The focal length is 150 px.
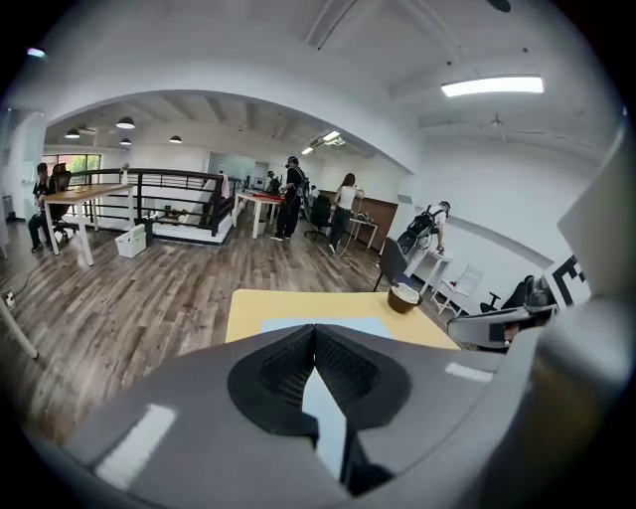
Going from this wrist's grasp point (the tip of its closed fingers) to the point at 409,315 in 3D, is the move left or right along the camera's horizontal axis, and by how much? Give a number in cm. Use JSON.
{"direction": "right", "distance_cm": 31.1}

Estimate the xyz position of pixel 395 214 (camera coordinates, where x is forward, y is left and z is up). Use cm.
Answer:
(356.6, -211.1, 98.1)

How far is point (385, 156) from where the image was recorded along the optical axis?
2497 millimetres

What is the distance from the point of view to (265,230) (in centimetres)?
329.5

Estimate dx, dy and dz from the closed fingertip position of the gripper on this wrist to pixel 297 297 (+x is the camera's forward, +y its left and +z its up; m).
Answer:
(0.280, 0.052, -0.070)

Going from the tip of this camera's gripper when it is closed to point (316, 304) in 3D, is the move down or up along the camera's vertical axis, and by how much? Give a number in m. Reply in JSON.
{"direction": "down", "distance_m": 0.087}

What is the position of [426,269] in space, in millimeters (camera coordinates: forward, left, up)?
(2628, -2303, -371)

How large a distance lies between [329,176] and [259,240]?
15.826ft

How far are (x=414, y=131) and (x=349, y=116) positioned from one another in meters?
1.700

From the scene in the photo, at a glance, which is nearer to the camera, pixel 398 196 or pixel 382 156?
pixel 382 156

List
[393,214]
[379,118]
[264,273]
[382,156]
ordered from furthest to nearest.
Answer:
[393,214], [382,156], [379,118], [264,273]

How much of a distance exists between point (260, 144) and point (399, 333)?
20.189ft

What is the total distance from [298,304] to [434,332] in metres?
0.449

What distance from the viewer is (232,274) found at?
1.518m

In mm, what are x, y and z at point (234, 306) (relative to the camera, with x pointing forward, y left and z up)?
(296, 176, -121)

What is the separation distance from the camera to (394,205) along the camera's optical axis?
141.95 inches

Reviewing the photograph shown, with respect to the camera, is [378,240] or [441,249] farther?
[378,240]

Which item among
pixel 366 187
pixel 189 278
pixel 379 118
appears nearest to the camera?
pixel 189 278

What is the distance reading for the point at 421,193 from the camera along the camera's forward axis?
2.751 meters

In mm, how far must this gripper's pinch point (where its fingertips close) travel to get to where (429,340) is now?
454

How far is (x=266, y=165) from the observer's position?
498.6cm

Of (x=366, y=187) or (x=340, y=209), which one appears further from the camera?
(x=366, y=187)

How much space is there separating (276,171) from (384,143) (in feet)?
13.435

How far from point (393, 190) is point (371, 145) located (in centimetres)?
174.7

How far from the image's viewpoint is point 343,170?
17.940 ft

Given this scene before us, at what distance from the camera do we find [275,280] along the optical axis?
5.464 feet

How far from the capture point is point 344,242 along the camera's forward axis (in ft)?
13.814
